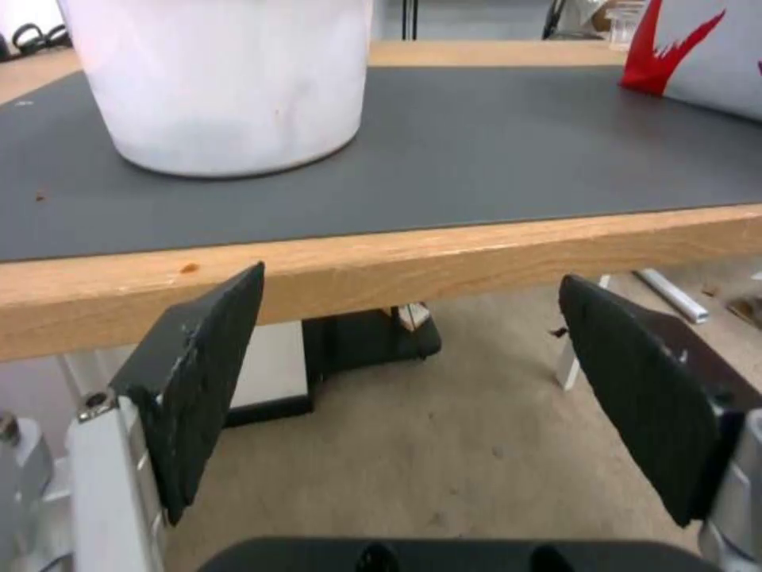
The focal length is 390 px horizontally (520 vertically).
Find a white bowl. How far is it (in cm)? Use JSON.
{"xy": [218, 79], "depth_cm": 22.1}
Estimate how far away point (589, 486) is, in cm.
98.8
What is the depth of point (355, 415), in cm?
113.1
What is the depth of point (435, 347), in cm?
129.7
